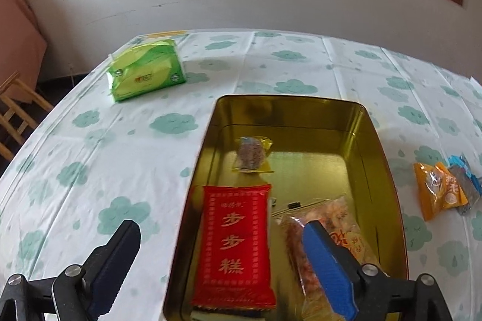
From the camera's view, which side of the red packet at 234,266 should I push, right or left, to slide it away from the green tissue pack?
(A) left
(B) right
A
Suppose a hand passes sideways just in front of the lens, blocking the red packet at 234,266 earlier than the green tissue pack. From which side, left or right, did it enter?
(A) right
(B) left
A
